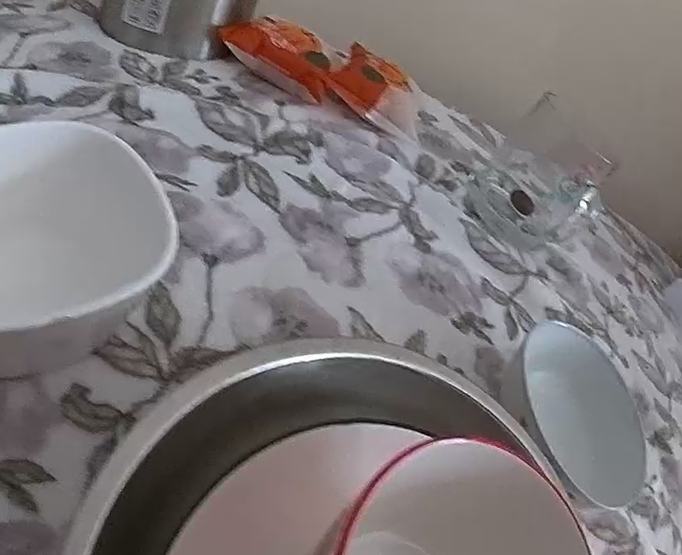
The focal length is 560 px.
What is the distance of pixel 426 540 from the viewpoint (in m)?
0.190

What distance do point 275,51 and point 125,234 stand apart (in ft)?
0.813

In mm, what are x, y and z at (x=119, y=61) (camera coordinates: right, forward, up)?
(-156, 383, 176)

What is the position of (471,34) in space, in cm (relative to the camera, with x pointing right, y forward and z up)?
(14.9, 55.1, 26.7)

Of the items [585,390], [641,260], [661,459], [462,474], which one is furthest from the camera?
[641,260]

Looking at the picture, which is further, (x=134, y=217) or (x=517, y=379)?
(x=517, y=379)

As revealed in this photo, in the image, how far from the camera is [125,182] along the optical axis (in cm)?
23.0

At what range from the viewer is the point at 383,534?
0.626 feet

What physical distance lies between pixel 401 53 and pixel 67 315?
50.4 cm

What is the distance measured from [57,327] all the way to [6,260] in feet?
0.315

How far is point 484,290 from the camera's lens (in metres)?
0.394

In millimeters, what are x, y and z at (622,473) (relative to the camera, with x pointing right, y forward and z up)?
(177, 293, -103)

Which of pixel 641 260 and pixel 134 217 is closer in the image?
pixel 134 217

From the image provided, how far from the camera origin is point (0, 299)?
0.221m

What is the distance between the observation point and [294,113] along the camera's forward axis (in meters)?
0.424

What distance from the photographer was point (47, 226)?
9.88 inches

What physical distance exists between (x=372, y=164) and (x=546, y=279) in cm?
17.1

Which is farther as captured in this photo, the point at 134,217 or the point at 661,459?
the point at 661,459

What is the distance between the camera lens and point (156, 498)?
0.144m

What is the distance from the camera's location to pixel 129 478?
14.1 cm

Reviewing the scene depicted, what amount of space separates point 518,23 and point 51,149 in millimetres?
500

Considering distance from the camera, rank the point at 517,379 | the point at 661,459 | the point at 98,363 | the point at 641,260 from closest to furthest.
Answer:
the point at 98,363 → the point at 517,379 → the point at 661,459 → the point at 641,260

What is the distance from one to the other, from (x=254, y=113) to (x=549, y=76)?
374 mm
